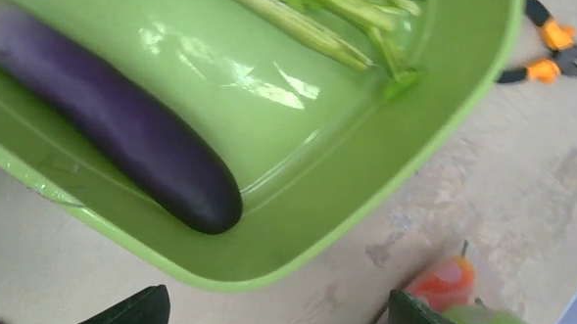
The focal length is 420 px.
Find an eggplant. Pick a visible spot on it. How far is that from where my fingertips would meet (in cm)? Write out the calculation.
Where the fingertips would meet: at (277, 296), depth: about 14.8 cm
Eggplant: at (153, 146), depth: about 24.1 cm
Forward = object depth - fingertip depth = 24.1 - 14.8 = 9.3 cm
Right of the fingertips: about -7.6 cm
Down from the fingertips: about -7.0 cm
Total distance = sqrt(forward^2 + right^2 + down^2) = sqrt(9.3^2 + (-7.6)^2 + (-7.0)^2) = 13.9 cm
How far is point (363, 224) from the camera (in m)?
0.386
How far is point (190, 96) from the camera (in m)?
0.281
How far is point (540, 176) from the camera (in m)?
0.446
